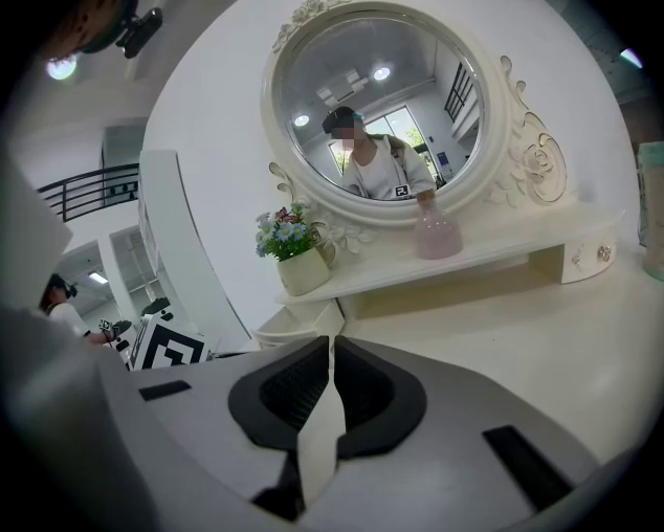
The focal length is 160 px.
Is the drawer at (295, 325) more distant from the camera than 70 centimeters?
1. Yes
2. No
2
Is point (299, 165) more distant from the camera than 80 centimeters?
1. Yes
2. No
2
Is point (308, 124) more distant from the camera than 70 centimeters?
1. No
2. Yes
1
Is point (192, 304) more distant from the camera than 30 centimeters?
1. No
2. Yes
2
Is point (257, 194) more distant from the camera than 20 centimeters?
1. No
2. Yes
2
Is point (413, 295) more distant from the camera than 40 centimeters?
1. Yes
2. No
2
